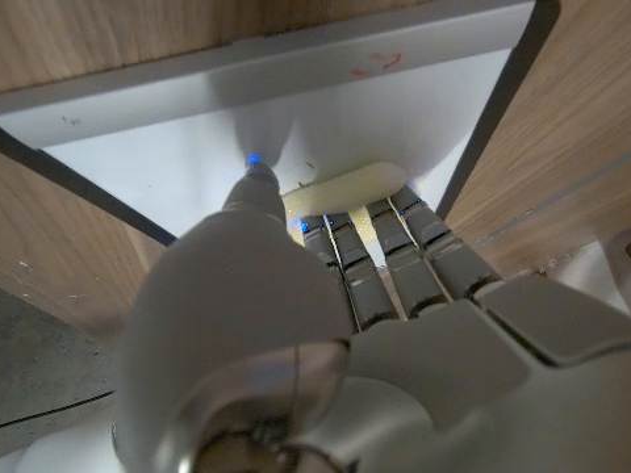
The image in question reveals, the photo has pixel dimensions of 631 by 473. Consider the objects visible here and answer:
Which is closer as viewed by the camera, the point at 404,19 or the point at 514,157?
the point at 404,19

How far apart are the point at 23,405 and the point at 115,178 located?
2.962 ft

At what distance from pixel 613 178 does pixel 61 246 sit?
38.4 centimetres

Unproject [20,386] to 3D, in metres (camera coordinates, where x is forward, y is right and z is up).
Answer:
(0.735, -0.676, -0.321)

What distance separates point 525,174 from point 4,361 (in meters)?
1.074

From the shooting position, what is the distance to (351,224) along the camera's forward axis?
0.135 meters

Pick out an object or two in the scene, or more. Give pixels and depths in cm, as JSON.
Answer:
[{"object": "sponge", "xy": [337, 195], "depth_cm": 13.8}, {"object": "whiteboard", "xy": [229, 125], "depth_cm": 11.8}]

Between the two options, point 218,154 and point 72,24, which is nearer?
point 72,24

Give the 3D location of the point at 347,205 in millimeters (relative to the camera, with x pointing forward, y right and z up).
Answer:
(139, 16, 13)

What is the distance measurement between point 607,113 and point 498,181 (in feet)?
0.195

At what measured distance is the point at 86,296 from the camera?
11.13 inches

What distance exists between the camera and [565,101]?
13.1cm

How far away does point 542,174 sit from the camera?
0.182 m

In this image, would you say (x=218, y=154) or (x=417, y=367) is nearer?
(x=417, y=367)

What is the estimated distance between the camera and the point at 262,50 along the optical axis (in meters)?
0.097

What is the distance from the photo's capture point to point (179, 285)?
52mm

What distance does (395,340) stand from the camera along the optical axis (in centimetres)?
6.4

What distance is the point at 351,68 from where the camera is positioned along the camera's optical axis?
10.3cm
